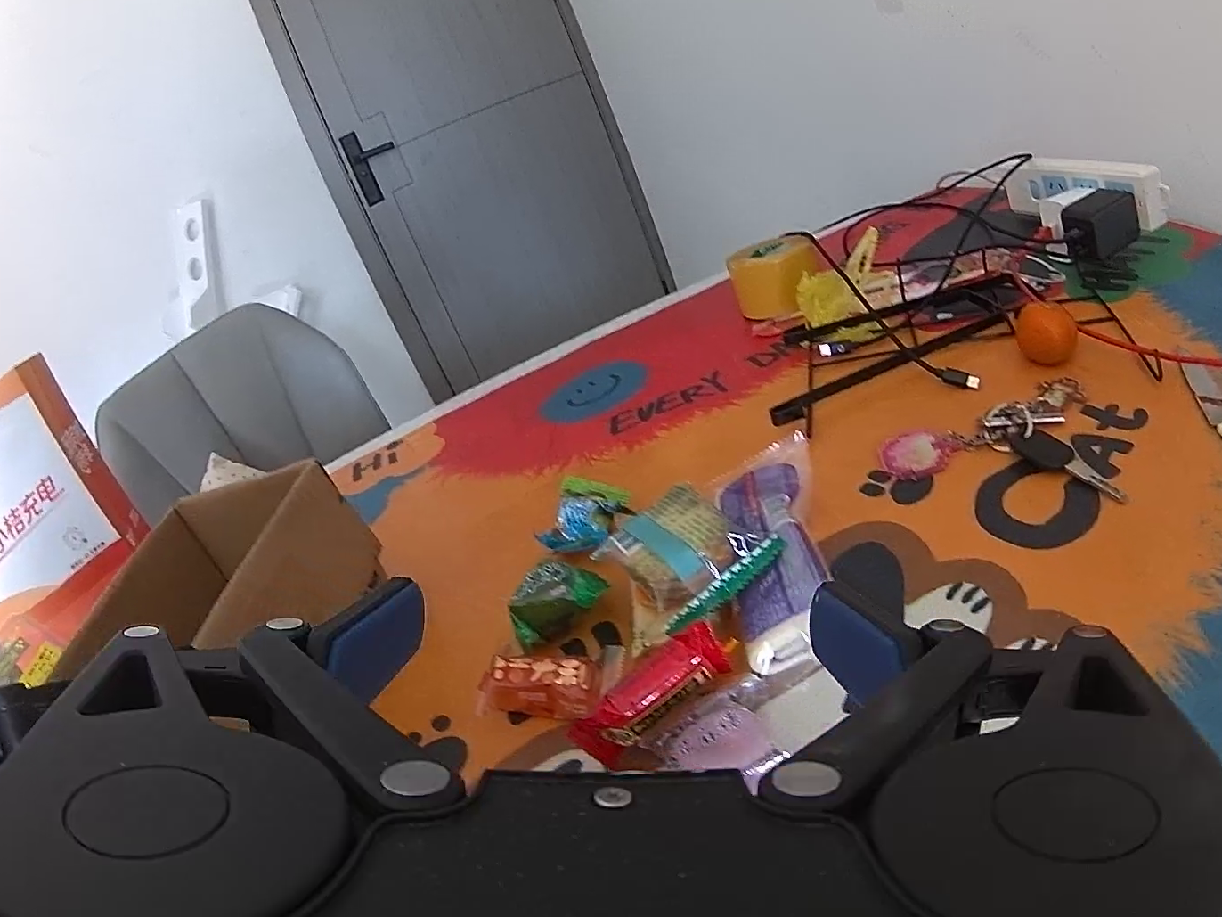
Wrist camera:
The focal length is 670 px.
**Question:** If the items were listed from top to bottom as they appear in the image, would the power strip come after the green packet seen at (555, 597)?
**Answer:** no

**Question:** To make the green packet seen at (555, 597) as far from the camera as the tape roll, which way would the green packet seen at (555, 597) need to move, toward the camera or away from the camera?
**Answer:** away from the camera

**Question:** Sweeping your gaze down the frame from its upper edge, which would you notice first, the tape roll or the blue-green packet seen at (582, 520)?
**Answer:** the tape roll

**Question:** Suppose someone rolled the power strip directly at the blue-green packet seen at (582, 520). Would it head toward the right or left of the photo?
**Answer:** left

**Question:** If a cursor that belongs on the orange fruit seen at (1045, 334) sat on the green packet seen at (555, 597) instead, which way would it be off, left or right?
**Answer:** left

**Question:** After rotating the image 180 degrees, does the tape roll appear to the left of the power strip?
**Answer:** no

